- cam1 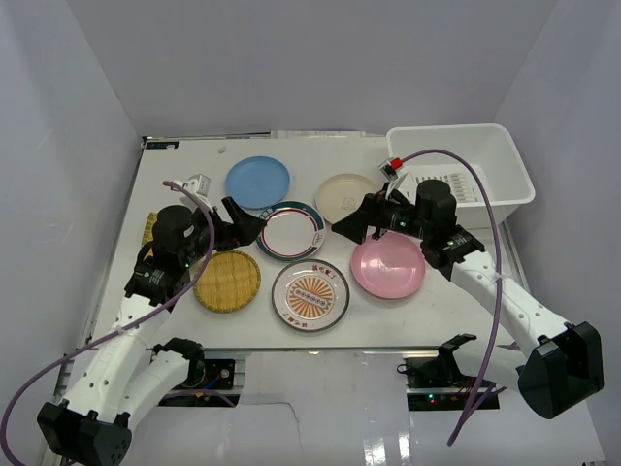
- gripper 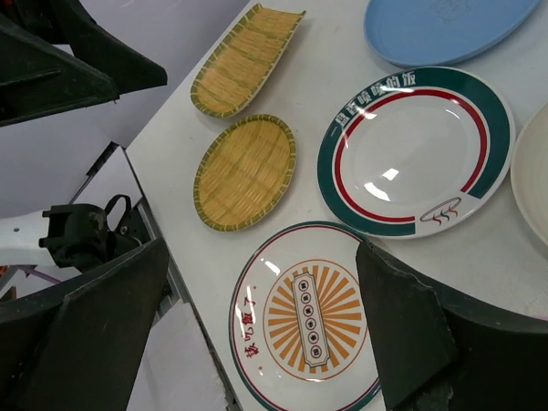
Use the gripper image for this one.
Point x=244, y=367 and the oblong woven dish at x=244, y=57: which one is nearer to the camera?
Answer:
point x=244, y=367
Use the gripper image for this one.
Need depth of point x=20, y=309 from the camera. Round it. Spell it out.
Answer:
eight centimetres
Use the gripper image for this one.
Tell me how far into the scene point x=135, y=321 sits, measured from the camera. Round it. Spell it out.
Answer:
twelve centimetres
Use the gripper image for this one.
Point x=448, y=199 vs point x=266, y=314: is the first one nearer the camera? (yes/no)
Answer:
yes
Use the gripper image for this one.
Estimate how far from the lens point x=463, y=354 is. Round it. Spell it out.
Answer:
six centimetres
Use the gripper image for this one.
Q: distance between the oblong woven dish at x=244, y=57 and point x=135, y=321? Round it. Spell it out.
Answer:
fifty-eight centimetres
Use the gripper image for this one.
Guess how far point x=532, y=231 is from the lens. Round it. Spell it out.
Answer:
thirty centimetres
